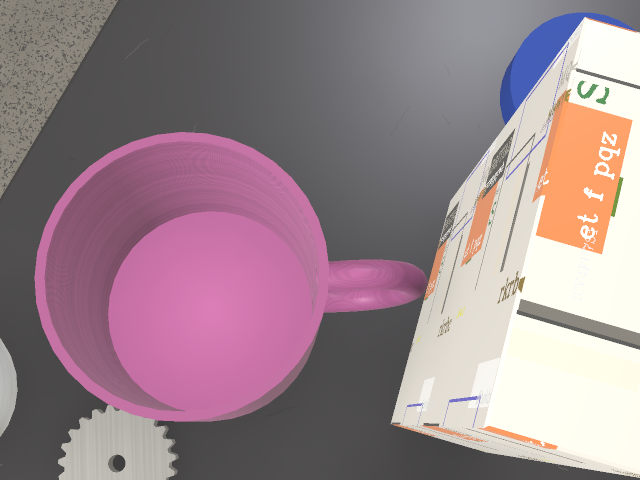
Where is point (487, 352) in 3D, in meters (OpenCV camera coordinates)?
(0.039, 0.026, 0.208)

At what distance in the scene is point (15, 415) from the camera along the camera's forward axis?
1.182 ft

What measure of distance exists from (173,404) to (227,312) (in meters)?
0.043

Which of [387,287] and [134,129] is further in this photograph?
[134,129]

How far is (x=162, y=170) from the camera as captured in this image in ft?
1.009

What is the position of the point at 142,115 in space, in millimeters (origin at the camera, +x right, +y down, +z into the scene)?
(-77, -54, 387)

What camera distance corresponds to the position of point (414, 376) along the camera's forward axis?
0.331m

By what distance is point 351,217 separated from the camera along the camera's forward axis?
38.1 centimetres

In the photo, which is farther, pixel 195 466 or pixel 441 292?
pixel 195 466

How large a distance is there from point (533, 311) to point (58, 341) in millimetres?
145

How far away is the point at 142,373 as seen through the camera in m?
0.361

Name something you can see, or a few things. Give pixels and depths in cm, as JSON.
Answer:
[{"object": "box", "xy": [543, 276], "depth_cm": 19.5}, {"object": "gear", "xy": [115, 440], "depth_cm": 35.1}]

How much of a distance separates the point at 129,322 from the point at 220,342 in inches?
1.50

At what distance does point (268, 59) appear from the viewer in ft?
1.292

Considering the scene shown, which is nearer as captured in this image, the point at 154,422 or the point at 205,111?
the point at 154,422

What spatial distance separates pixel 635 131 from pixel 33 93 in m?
0.945

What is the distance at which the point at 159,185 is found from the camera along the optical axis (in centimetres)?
32.3

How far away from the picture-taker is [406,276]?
294 mm
